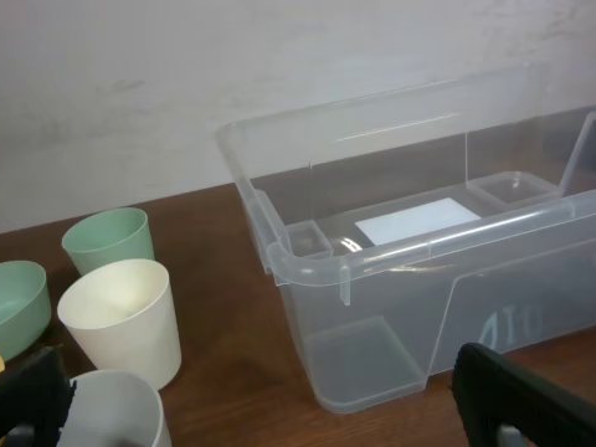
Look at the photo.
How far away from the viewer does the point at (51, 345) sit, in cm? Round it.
About 35 cm from the camera.
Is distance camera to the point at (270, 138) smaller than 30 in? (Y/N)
Y
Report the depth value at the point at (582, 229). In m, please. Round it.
Roughly 0.24 m from the viewpoint.
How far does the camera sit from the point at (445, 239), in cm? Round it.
The camera is 20 cm from the point at (445, 239).
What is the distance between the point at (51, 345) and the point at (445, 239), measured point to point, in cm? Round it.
Around 35 cm.
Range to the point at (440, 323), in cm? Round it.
Around 25 cm.
